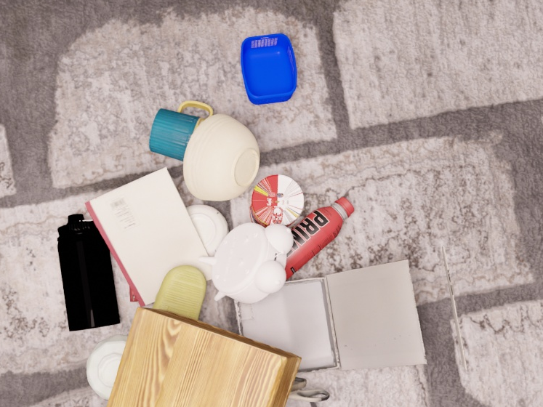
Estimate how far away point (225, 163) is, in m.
1.08
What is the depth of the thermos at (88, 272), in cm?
114.1
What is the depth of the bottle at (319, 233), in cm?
116.4
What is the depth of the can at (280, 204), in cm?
114.0
